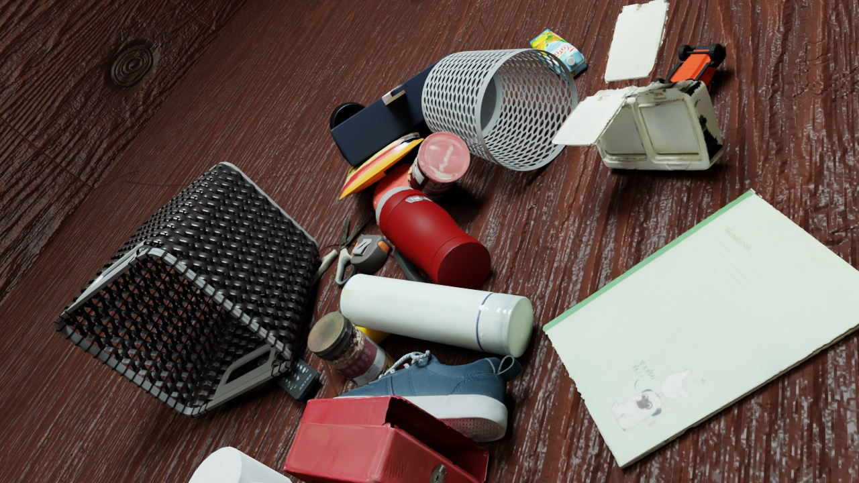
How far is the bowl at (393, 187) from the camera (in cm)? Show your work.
Edges: (410, 165), (377, 224)
Physical size parallel to the image plane: about 10.8 cm
Size in pixels = sqrt((410 - 377)^2 + (224 - 165)^2) = 68 px
Focal length: about 620 px
Depth = focal length * physical size / size in pixels = 620 * 10.8 / 68 = 98.5 cm
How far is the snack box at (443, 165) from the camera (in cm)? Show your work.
Edges: (456, 134), (421, 192)
Physical size parallel to the image plane: about 9.6 cm
Size in pixels = sqrt((456 - 421)^2 + (192 - 134)^2) = 68 px
Depth = focal length * physical size / size in pixels = 620 * 9.6 / 68 = 87.5 cm
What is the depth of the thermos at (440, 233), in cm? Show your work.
Edges: (383, 195), (483, 284)
Physical size parallel to the image plane: about 18.1 cm
Size in pixels = sqrt((483 - 383)^2 + (284 - 195)^2) = 134 px
Depth = focal length * physical size / size in pixels = 620 * 18.1 / 134 = 83.7 cm
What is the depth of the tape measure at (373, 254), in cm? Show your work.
Edges: (351, 252), (391, 252)
Physical size parallel to the image plane: about 6.1 cm
Size in pixels = 391 - 351 = 40 px
Depth = focal length * physical size / size in pixels = 620 * 6.1 / 40 = 94.5 cm
